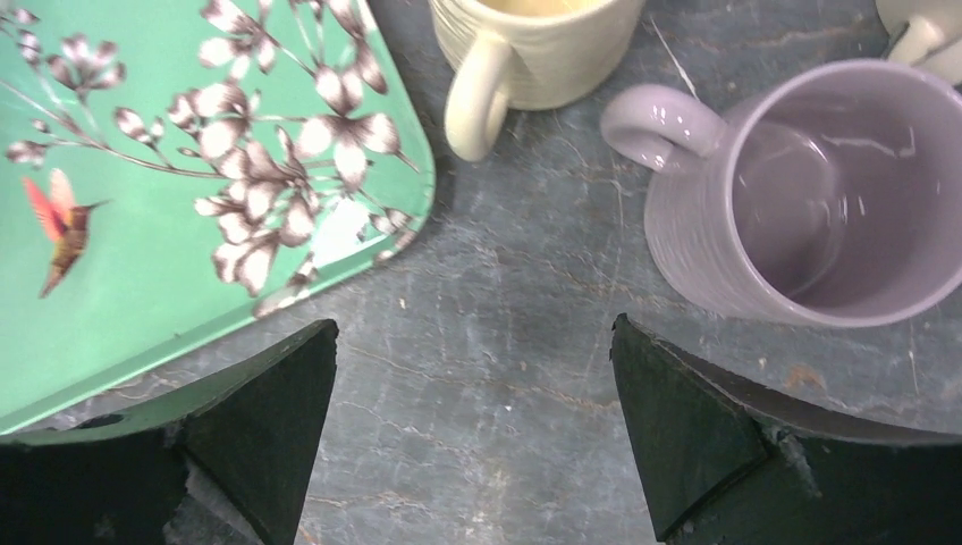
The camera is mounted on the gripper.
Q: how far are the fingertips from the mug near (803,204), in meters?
approx. 0.200 m
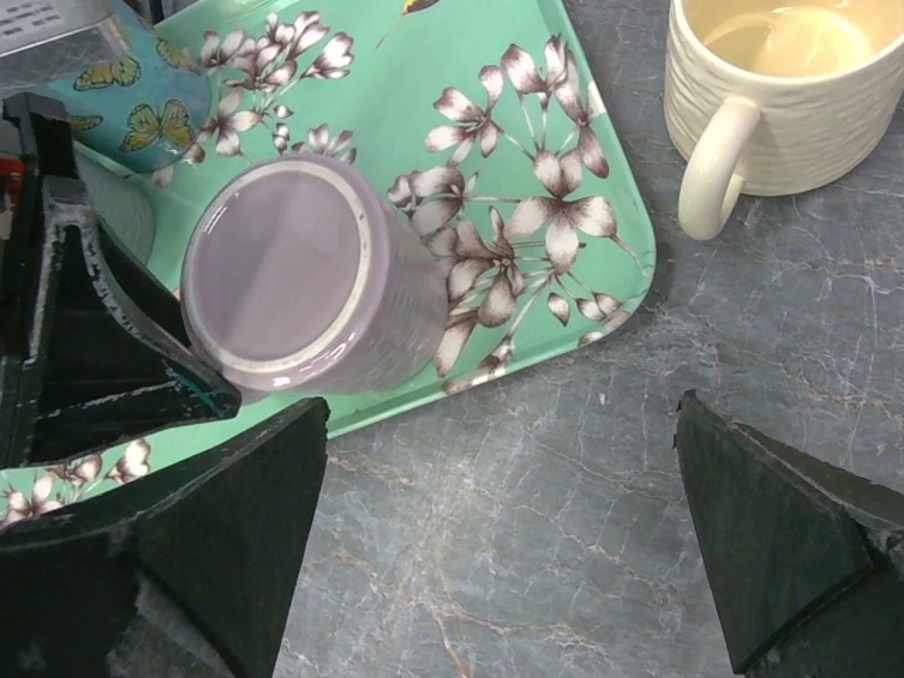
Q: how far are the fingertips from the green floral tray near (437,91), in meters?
approx. 0.257 m
